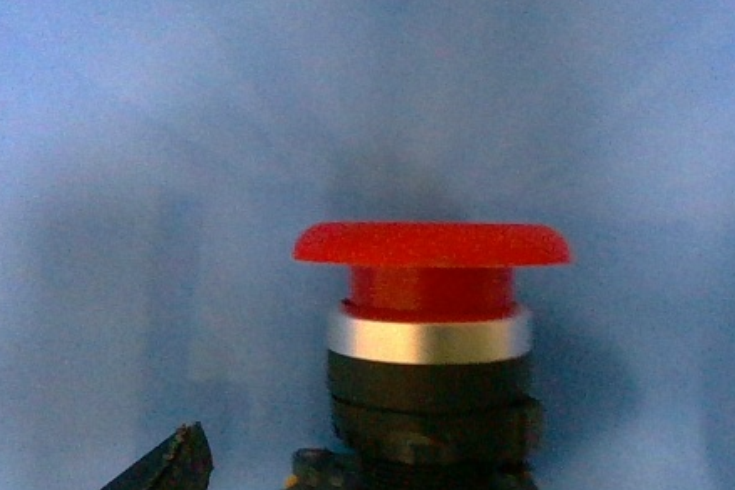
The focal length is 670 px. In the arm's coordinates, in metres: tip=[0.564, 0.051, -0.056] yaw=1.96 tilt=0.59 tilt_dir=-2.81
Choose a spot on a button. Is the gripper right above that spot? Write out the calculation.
Button: at (431, 437)
Spot straight below the gripper: (466, 434)
Offset right in the image ≈ -0.006 m
Offset up in the image ≈ 0.001 m
Image right, in the arm's axes = (cos(yaw), sin(yaw)) = (cos(1.96), sin(1.96)) = (-0.379, 0.925)
Image up, in the arm's axes = (-sin(yaw), cos(yaw)) = (-0.925, -0.379)
Move = offset right × image right + offset up × image up = -0.006 × (-0.379, 0.925) + 0.001 × (-0.925, -0.379) = (0.001, -0.006) m
Goal = tip + move = (0.564, 0.051) + (0.001, -0.006) = (0.565, 0.045) m
Length of the move = √(0.001² + (-0.006)²) = 0.006 m
Lined up (within 0.02 m)? 0.006 < 0.02, so yes
